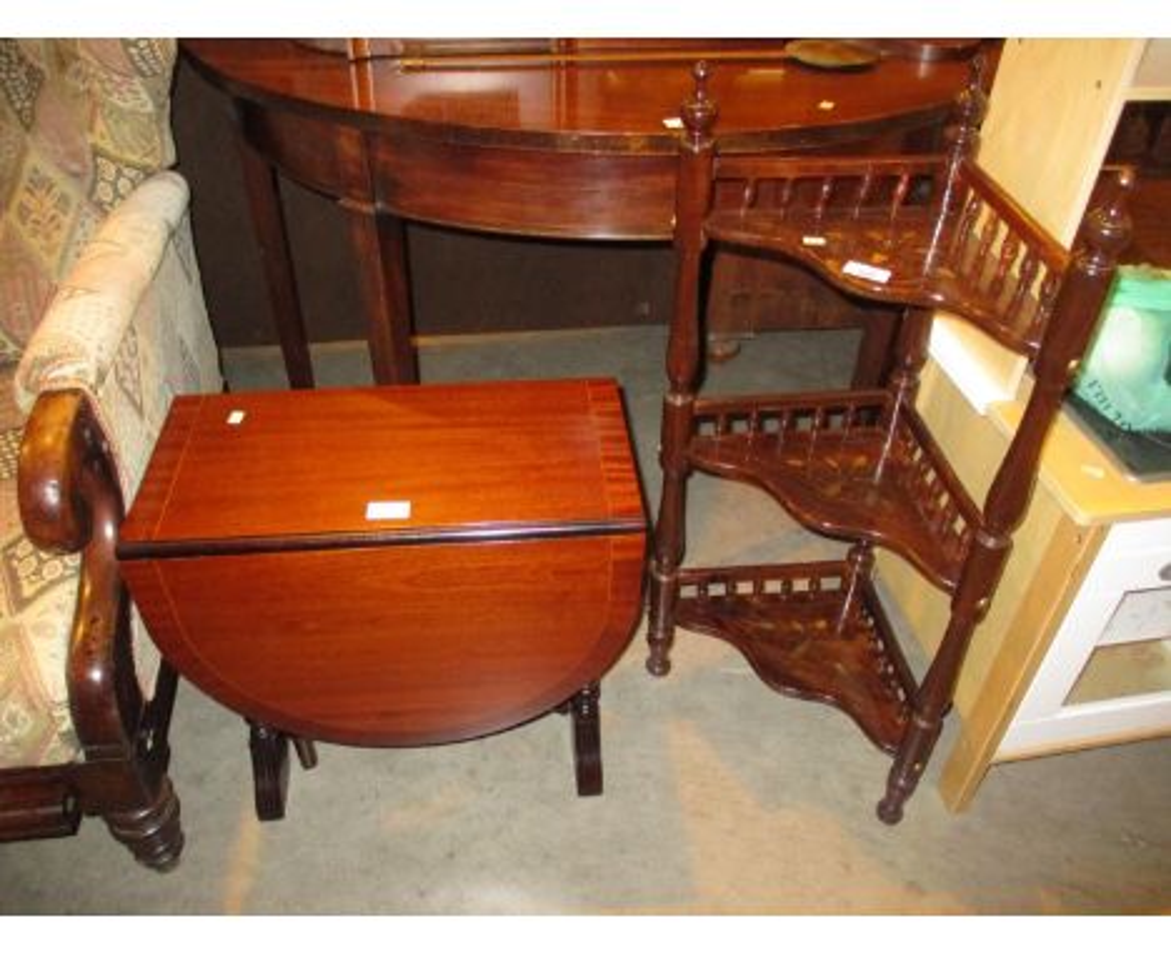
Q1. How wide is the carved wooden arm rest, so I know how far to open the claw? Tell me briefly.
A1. Roughly 0.3 feet.

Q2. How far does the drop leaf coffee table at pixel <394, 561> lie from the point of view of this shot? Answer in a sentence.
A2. I'd say 4.1 feet.

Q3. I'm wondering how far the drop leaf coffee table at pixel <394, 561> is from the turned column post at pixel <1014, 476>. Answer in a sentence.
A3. The distance is about 2.1 feet.

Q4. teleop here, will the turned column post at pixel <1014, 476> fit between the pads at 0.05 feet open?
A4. no

